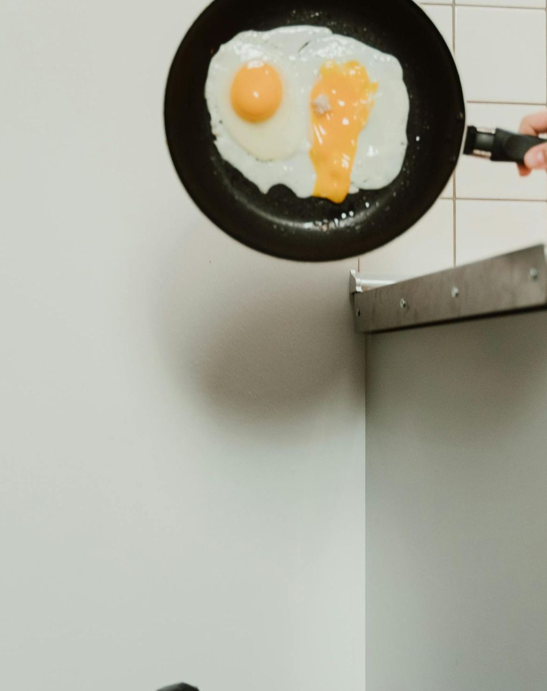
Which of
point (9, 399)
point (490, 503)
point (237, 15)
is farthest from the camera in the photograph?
point (9, 399)

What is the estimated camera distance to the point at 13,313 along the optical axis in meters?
1.34

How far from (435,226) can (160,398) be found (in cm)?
47

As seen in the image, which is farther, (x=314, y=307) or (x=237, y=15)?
(x=314, y=307)

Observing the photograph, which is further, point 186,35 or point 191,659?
point 191,659

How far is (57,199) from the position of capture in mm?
1356

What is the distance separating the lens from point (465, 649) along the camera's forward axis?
0.99 metres

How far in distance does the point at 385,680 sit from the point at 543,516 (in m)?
0.57

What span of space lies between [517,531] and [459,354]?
233 millimetres

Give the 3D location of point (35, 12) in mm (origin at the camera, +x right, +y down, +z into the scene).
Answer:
(-332, -461, 1366)

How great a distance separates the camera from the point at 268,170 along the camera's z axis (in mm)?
1071

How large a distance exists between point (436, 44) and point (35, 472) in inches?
30.1

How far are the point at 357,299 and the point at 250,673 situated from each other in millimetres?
559

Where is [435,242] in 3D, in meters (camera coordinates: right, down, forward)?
(0.24, -0.15, 1.41)

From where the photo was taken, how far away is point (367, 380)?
1.39 meters

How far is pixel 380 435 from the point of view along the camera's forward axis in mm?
1317

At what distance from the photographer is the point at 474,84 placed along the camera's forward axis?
143cm

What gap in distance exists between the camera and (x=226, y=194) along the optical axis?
108 centimetres

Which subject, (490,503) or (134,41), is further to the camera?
(134,41)

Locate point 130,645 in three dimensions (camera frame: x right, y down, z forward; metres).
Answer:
(-0.20, 0.43, 1.33)

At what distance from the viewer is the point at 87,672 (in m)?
1.32

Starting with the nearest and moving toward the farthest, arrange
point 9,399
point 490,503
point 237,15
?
point 490,503
point 237,15
point 9,399

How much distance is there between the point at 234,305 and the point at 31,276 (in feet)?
0.94
